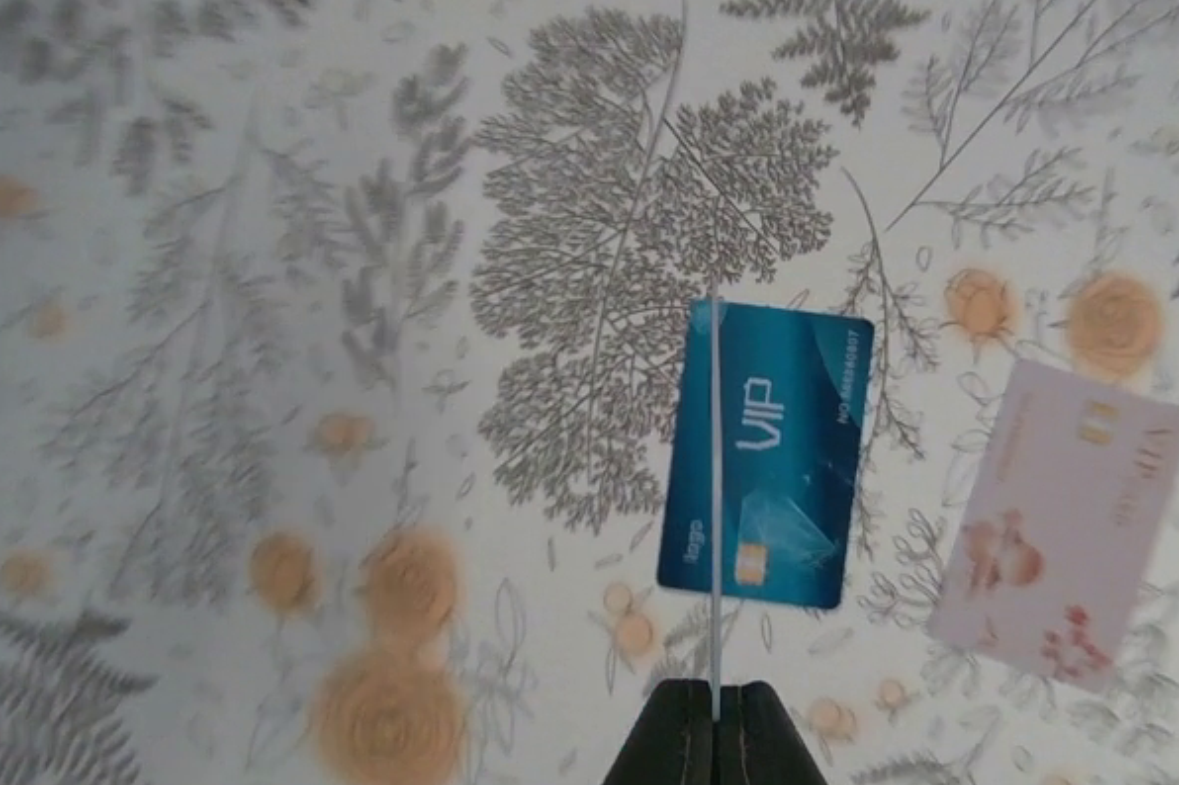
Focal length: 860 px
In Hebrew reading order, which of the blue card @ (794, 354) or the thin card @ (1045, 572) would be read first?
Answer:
the thin card
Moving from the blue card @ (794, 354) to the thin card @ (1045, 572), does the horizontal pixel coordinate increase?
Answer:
yes
